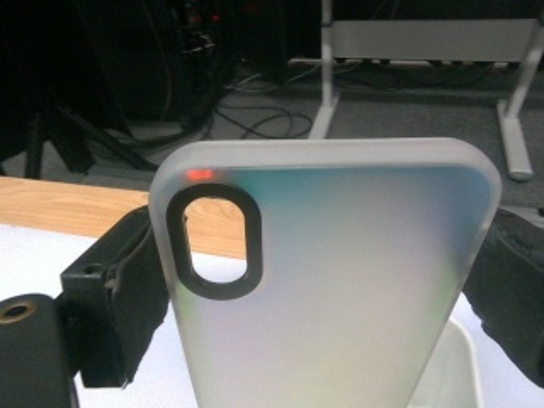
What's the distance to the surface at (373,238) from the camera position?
75 millimetres

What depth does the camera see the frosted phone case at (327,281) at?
81 millimetres

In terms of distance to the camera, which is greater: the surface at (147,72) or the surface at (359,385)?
the surface at (147,72)

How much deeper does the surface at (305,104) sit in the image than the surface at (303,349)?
1636 millimetres

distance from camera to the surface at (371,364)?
97 millimetres

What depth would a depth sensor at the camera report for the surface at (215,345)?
90 millimetres

